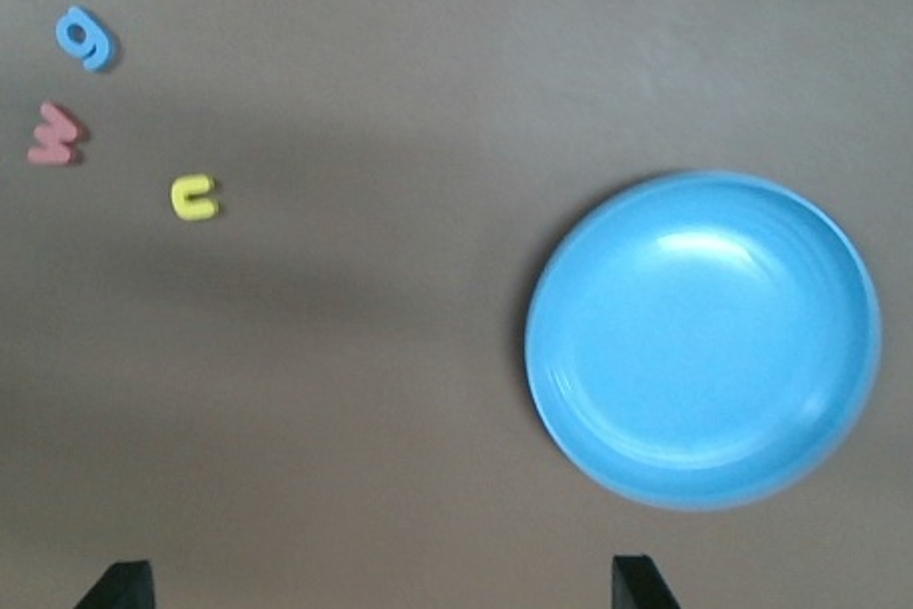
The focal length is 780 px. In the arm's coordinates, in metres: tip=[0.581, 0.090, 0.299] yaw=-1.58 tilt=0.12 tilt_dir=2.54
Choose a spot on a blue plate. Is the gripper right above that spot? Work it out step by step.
Blue plate: pixel (703, 339)
Going straight down, the gripper lands at: (447, 277)
Error right in the picture ≈ 0.149 m
Error up in the picture ≈ -0.037 m
Picture right, in the arm's axes = (cos(yaw), sin(yaw)) = (cos(-1.58), sin(-1.58)) = (-0.009, -1.000)
Picture up, in the arm's axes = (-sin(yaw), cos(yaw)) = (1.000, -0.009)
Move = error right * picture right + error up * picture up = 0.149 * (-0.009, -1.000) + (-0.037) * (1.000, -0.009) = (-0.038, -0.149) m
Target = tip + move = (0.581, 0.090) + (-0.038, -0.149) = (0.543, -0.059) m
Length of the move = sqrt((-0.038)^2 + (-0.149)^2) = 0.154 m
Lined up (within 0.02 m)? 0.154 >= 0.02, so no
